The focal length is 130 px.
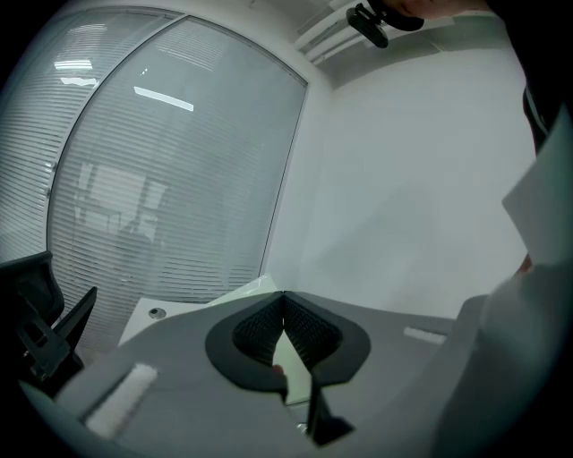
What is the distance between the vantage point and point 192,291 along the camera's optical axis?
1.639 feet

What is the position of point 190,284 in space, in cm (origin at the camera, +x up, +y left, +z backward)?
(-25.1, 41.7, -49.3)

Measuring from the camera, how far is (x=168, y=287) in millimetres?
435

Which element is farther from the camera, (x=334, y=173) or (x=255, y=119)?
(x=334, y=173)

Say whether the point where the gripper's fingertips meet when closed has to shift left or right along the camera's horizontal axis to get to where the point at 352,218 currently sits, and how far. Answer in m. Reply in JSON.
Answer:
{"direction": "right", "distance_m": 0.376}

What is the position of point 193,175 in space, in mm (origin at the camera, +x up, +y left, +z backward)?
(215, 378, -474)

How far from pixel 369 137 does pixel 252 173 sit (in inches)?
30.95

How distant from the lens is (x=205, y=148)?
0.484 meters

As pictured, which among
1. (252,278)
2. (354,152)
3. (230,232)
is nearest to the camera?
(230,232)

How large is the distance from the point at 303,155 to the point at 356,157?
35.1 cm

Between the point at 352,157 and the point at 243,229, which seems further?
the point at 352,157

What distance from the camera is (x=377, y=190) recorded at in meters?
0.652

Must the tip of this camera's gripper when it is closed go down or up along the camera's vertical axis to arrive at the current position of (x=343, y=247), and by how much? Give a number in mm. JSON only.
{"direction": "down", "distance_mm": 59}

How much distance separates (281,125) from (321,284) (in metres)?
1.003

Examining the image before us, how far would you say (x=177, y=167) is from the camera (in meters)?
0.430

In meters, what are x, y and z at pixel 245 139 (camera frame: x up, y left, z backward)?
(0.439, 0.198, -0.590)

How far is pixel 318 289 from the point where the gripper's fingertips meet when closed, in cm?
76.4

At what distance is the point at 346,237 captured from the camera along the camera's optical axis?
0.730 m

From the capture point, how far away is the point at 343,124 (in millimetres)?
855

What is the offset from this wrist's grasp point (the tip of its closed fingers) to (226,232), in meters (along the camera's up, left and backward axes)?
(0.033, 0.274, -0.474)

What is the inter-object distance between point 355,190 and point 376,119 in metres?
0.564

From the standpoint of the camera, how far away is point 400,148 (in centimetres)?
57.0

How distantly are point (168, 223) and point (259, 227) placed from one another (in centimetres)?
40.9

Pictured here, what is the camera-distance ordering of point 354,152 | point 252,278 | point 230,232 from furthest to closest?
1. point 354,152
2. point 252,278
3. point 230,232

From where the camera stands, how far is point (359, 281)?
0.635 meters

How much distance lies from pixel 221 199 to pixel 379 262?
2.674ft

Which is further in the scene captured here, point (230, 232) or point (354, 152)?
point (354, 152)
